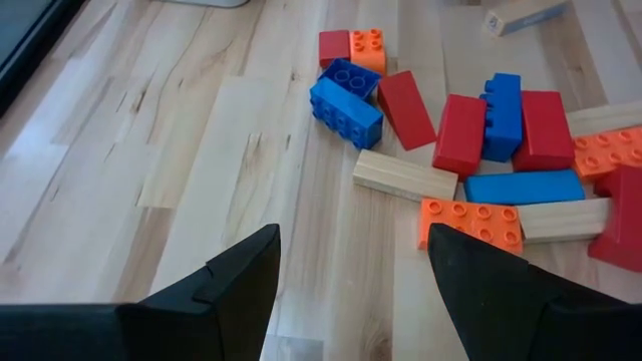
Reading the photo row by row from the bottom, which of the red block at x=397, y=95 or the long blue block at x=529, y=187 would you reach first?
the long blue block
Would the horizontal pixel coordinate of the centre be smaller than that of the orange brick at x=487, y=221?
yes
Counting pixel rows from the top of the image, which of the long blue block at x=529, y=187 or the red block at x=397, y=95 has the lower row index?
the red block
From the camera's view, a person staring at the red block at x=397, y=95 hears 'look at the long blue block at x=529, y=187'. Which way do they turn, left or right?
right
